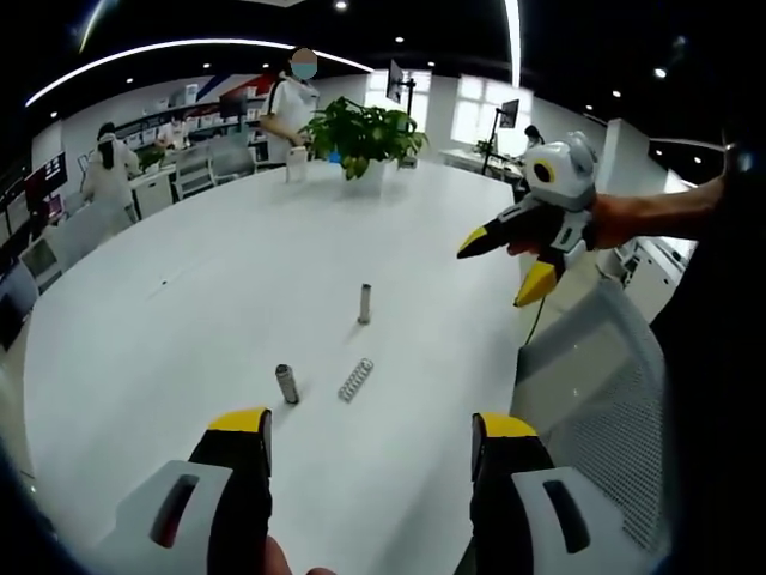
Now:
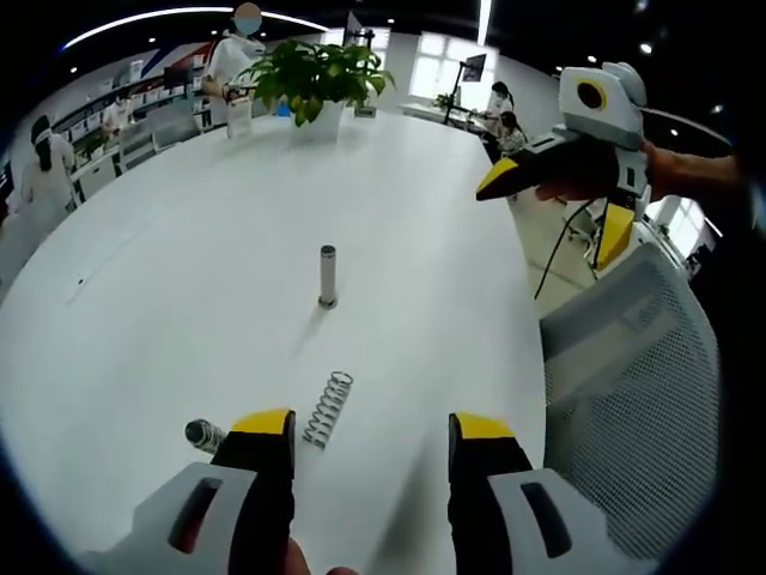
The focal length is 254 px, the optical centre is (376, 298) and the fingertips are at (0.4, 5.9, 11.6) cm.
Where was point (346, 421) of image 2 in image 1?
[362, 414]
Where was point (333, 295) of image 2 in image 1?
[367, 317]
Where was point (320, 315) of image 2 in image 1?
[357, 330]
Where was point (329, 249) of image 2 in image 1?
[367, 286]
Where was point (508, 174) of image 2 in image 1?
[480, 239]
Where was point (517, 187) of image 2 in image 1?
[490, 247]
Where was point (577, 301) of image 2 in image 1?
[548, 331]
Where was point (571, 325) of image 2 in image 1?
[540, 352]
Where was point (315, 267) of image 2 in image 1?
[355, 297]
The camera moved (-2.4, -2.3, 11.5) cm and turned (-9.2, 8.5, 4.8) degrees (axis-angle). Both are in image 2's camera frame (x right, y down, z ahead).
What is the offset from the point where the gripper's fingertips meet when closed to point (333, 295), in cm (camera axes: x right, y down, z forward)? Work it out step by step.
Match in image 1: (367, 317)
Lens distortion: small
With the camera's turn undone = (367, 317) rotated by (9.2, -8.5, -4.8) degrees = (329, 278)
Disparity in y = 278 - 295 = -17 px
Pixels from centre = 278 - 298 = -20 px
Depth = (focal length · move down - pixels from centre · move ahead) / disparity = (254 · (-2.3) - (-20) · 11.5) / (-17) = (-584.2 - (-230)) / (-17) = -354.2 / (-17) = 20.8 cm
Right of the camera = (x - centre x) · depth / focal length = (333 - 376) · 20.8 / 254 = -3.5 cm
Down from the camera = (y - centre y) · depth / focal length = (295 - 298) · 20.8 / 254 = -0.2 cm
From the fingertips = (right, down, depth) - fingertips = (-3.5, -0.2, 20.8) - (0.4, 5.9, 11.6) = (-3.9, -6.1, 9.2) cm
Between the fingers? no
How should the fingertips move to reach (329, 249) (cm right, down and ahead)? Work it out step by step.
Match in image 1: (367, 286)
Lens distortion: small
With the camera's turn undone = (367, 286) rotated by (9.2, -8.5, -4.8) degrees = (325, 246)
Disparity in x = 325 - 329 = -4 px, too small to triangulate
Depth by eye ≈ 17.8 cm
Right of the camera = (x - centre x) · depth / focal length = (329 - 376) · 17.8 / 254 = -3.3 cm
Down from the camera = (y - centre y) · depth / focal length = (249 - 298) · 17.8 / 254 = -3.4 cm
From the fingertips = (right, down, depth) - fingertips = (-3.3, -3.4, 17.8) - (0.4, 5.9, 11.6) = (-3.7, -9.3, 6.2) cm
Between the fingers? no
